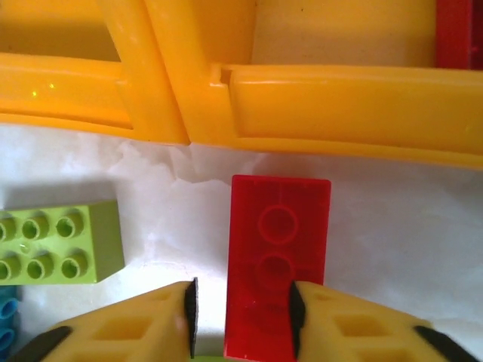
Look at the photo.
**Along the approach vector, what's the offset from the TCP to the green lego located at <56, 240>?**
About 2.9 centimeters, forward only.

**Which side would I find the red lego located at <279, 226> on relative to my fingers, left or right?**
Going by the photo, right.

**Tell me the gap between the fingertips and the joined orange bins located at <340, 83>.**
That's about 6.8 centimeters.

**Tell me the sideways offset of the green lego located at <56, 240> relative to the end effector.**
7.5 centimeters left to line up with the green lego located at <56, 240>.

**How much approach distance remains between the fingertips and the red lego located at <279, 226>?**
That'd be 1.3 centimeters.

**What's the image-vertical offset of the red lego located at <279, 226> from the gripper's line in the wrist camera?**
Move 1.7 centimeters up.

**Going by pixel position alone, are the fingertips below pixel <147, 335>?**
No.

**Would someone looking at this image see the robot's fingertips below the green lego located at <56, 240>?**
Yes.

